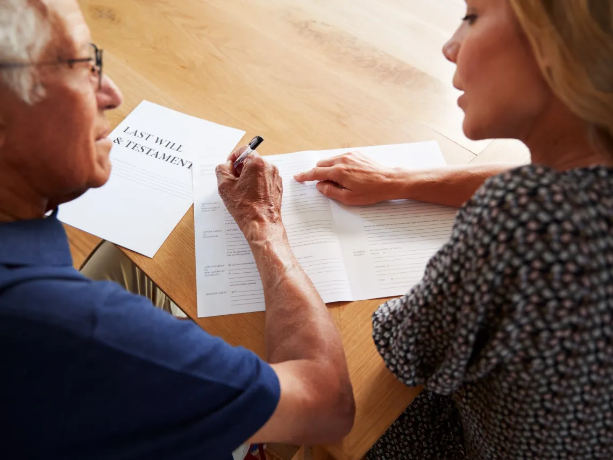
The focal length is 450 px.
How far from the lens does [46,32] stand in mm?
626

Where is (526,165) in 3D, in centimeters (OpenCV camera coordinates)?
(26, -7, 53)

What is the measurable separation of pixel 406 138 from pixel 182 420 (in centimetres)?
81

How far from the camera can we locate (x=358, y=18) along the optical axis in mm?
1400

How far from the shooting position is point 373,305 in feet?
2.71

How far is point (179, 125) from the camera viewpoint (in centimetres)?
110

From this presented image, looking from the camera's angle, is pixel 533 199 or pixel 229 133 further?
pixel 229 133

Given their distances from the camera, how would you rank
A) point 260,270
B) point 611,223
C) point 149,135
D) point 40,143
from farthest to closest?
point 149,135
point 260,270
point 40,143
point 611,223

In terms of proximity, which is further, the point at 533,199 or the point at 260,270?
the point at 260,270

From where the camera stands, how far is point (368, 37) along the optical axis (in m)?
1.34

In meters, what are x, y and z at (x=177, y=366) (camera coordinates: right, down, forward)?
(-0.16, 0.17, 0.55)

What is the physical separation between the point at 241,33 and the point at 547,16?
0.95m

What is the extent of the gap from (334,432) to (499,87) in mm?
571

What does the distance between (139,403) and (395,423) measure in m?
0.58

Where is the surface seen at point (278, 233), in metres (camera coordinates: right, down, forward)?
(-0.05, 0.01, 0.89)

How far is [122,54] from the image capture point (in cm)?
125

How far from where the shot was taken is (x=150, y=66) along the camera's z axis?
1.23 m

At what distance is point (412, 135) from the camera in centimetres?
110

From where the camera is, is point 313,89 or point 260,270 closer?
point 260,270

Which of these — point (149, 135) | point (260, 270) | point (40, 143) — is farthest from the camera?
point (149, 135)

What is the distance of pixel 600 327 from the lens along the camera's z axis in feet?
1.67

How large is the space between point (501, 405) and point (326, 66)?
946 mm

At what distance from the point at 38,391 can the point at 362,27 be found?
126cm
